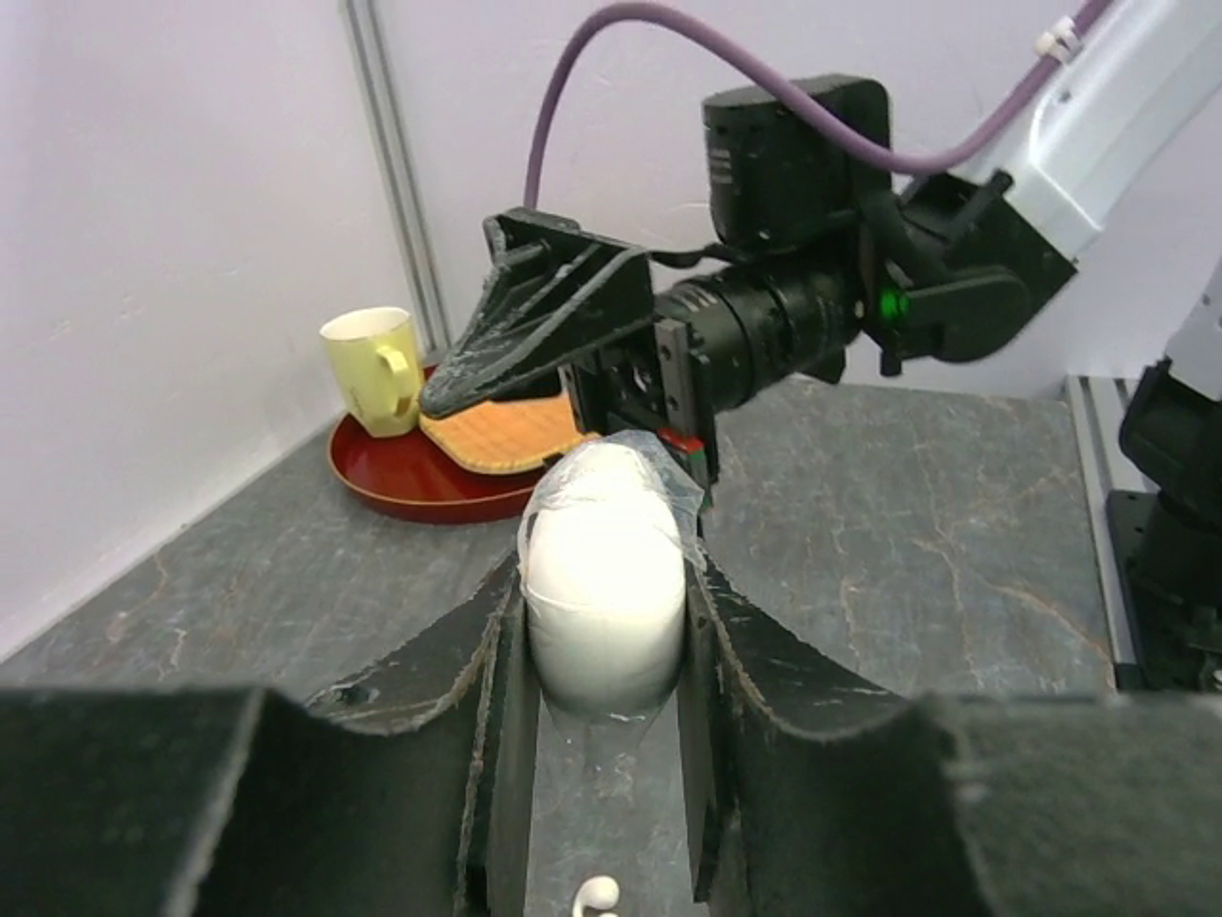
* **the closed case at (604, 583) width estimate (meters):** 0.026
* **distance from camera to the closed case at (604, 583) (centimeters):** 10.7
